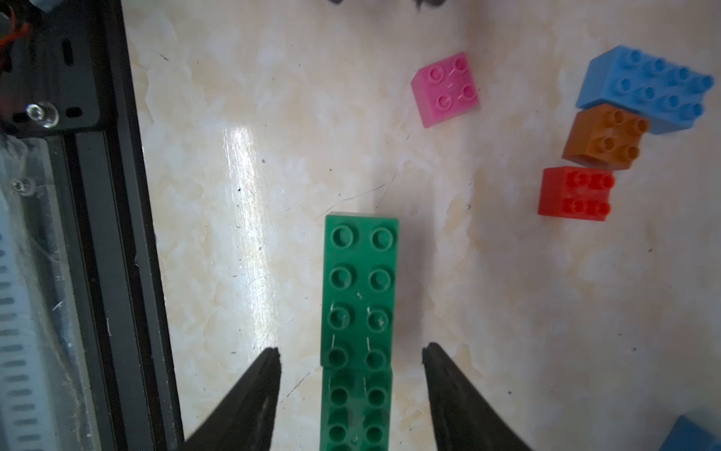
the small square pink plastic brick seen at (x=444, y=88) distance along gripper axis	0.114 meters
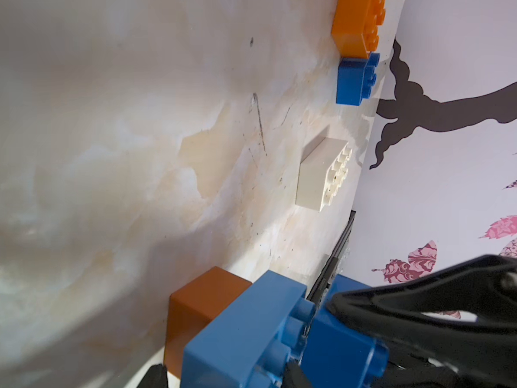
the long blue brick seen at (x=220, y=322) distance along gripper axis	0.006 meters
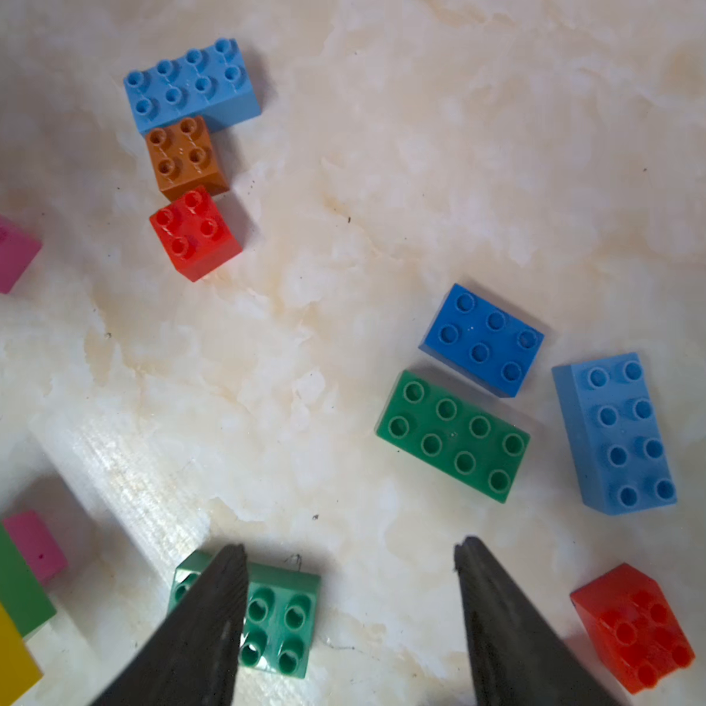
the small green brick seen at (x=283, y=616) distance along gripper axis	0.042 meters
